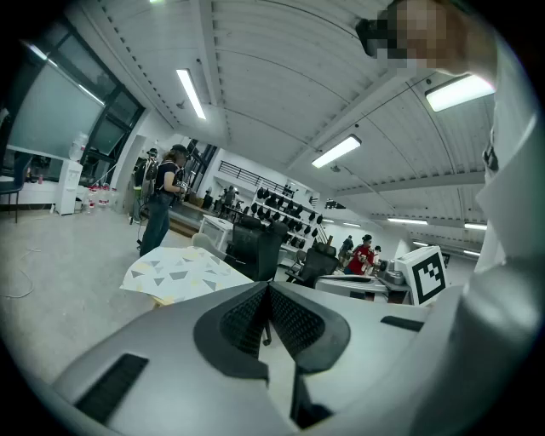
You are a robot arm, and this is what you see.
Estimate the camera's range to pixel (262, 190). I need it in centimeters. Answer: roughly 307.1cm
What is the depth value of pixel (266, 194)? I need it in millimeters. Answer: roughly 3099mm
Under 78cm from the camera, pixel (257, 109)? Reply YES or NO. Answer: NO
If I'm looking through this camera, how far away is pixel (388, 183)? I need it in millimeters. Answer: roughly 2309mm
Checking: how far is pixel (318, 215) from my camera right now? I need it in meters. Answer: roughly 3.391m
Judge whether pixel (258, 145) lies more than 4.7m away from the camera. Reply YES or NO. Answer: NO
